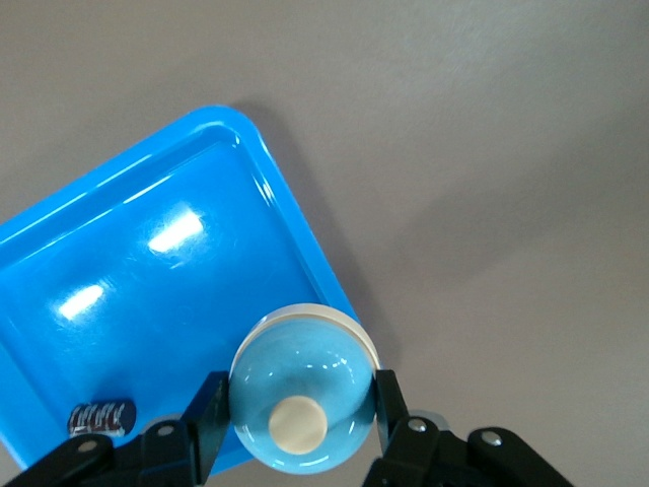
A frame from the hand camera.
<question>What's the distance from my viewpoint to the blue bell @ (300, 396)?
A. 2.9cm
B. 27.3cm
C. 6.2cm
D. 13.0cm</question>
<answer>D.</answer>
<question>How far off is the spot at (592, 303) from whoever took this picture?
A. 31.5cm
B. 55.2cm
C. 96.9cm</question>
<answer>A.</answer>
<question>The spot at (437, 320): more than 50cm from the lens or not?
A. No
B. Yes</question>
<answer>A.</answer>
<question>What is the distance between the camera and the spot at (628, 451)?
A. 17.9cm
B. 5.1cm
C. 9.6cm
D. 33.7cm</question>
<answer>D.</answer>
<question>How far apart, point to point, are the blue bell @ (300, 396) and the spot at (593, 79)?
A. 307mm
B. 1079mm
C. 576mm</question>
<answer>A.</answer>
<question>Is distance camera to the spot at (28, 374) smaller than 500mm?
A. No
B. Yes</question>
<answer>B.</answer>
